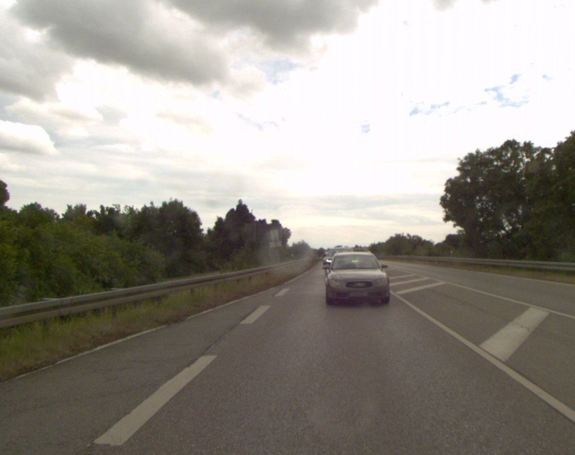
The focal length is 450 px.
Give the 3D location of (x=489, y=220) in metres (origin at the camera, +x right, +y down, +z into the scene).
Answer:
(16.51, -0.54, 35.41)

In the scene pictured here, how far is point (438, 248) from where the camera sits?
53.9 metres

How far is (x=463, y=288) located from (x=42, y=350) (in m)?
14.1

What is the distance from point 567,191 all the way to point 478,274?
11.4m

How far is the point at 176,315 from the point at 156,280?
23.4 meters

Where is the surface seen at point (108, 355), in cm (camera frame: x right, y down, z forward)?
(-286, 210, 761)

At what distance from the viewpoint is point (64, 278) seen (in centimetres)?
2318

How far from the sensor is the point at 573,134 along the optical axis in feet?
91.9

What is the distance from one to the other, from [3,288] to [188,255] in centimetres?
3980

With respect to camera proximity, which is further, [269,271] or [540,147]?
[540,147]

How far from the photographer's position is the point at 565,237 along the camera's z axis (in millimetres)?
25312

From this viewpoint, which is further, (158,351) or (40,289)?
(40,289)

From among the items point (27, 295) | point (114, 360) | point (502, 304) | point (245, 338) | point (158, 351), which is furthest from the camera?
point (27, 295)

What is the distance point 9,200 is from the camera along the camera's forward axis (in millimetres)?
26642

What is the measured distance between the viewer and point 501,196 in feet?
105

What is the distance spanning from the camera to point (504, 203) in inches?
1243

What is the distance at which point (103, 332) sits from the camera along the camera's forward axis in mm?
9025

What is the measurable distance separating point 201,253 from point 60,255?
36659mm

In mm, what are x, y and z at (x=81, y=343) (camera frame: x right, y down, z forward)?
(-3454, 1984, 8023)

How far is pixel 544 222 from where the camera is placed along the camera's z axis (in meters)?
26.1

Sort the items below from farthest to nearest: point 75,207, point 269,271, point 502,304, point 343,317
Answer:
1. point 75,207
2. point 269,271
3. point 502,304
4. point 343,317

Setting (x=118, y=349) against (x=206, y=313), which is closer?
(x=118, y=349)

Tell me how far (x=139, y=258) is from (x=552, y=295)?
25809 millimetres
